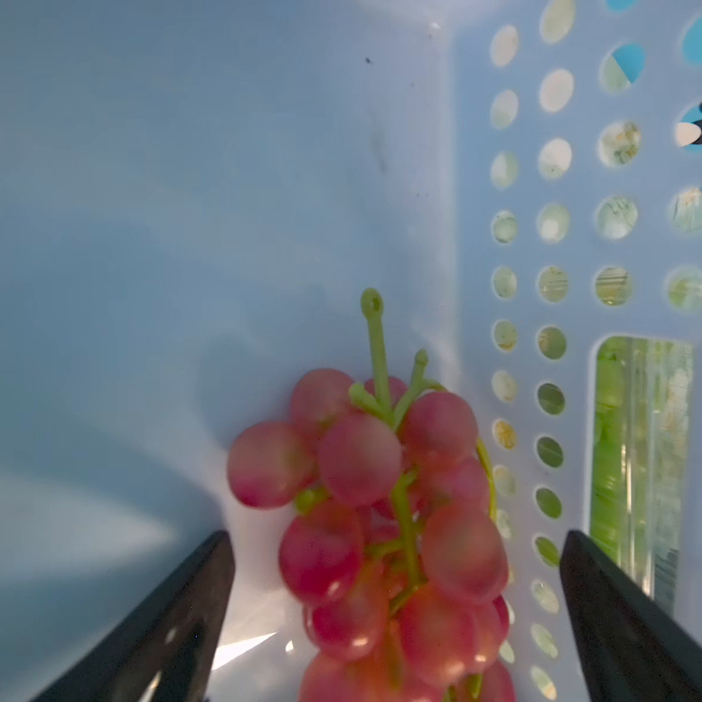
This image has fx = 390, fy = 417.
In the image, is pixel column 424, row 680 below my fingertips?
yes
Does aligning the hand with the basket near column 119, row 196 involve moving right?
no
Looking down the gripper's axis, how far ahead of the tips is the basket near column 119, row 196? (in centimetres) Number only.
1.8
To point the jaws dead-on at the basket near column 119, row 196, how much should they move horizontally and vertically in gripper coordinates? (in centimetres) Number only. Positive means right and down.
(-5.4, -7.5)
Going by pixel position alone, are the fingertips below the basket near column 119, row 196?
yes
